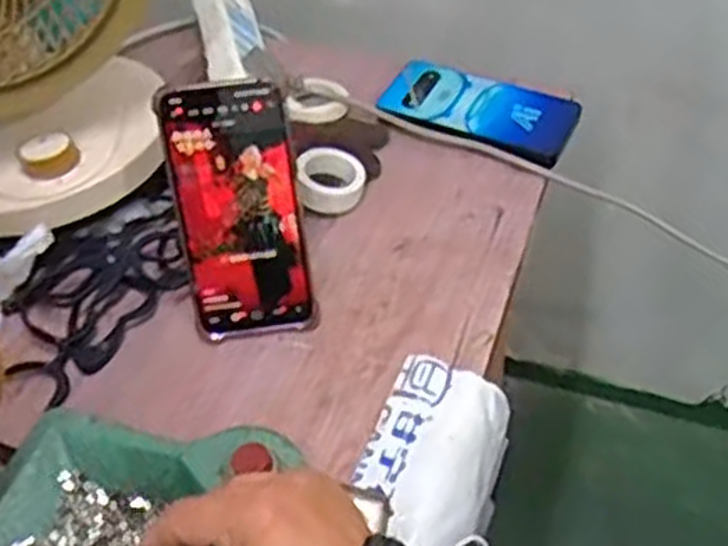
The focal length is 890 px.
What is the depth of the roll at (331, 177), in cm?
67.8
